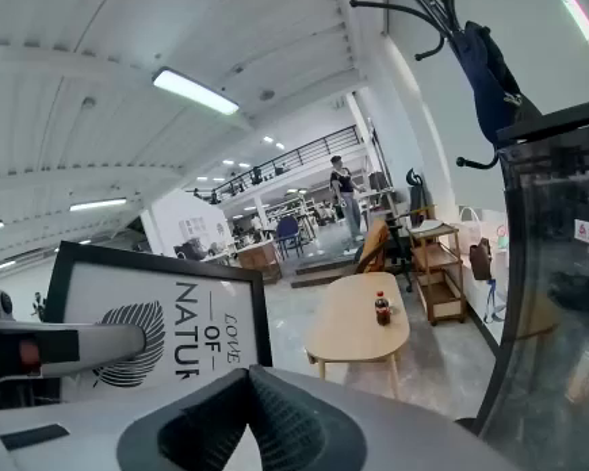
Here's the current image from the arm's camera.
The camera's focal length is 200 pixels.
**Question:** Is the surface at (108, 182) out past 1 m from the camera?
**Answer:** Yes.

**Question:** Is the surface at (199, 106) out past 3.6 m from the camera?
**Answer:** No.

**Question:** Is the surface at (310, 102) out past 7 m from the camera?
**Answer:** No.

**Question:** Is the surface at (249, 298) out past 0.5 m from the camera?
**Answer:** No.

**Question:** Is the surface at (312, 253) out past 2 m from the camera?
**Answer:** Yes.

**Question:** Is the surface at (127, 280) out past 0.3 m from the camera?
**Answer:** No.

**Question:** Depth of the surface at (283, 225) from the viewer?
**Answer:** 4.16 m.

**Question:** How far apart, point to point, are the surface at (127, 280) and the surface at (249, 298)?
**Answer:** 0.13 m.

